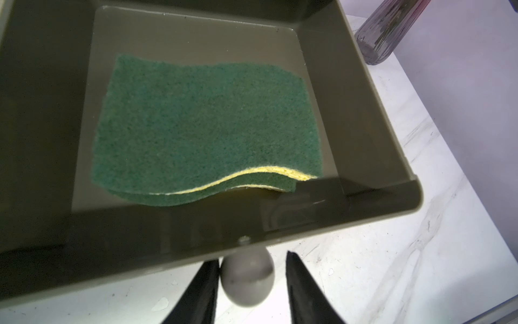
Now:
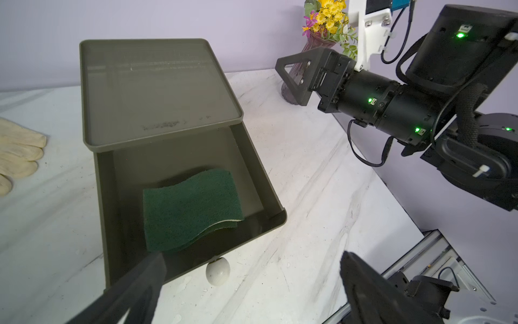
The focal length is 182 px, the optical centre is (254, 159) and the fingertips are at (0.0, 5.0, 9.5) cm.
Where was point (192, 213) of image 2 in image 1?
[214, 129]
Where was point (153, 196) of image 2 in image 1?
[135, 70]
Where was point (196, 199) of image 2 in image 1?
[229, 103]
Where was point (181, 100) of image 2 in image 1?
out of view
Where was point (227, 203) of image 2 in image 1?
[293, 132]
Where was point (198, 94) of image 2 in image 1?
out of view
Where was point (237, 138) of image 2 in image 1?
[304, 51]
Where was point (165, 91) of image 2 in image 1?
out of view
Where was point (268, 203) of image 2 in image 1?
[358, 164]
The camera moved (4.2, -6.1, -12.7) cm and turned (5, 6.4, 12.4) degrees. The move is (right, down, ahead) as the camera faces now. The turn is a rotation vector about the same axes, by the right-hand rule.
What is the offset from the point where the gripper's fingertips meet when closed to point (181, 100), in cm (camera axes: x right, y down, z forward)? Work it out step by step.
In image 1: out of view, so can't triangulate
Depth: about 27.6 cm
Right of the camera: about -11.1 cm
Down from the camera: about -8.4 cm
From the fingertips = (right, down, depth) - fingertips = (-11.1, -8.4, 27.6) - (0.0, 5.0, 9.5) = (-11.1, -13.4, 18.1) cm
Between the fingers? no
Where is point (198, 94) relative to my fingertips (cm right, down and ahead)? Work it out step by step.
In image 1: out of view, so can't triangulate
Depth: about 28.9 cm
Right of the camera: about -8.8 cm
Down from the camera: about -9.7 cm
From the fingertips = (right, down, depth) - fingertips = (-8.8, -9.7, 28.9) - (0.0, 5.0, 9.5) = (-8.8, -14.7, 19.4) cm
Between the fingers? no
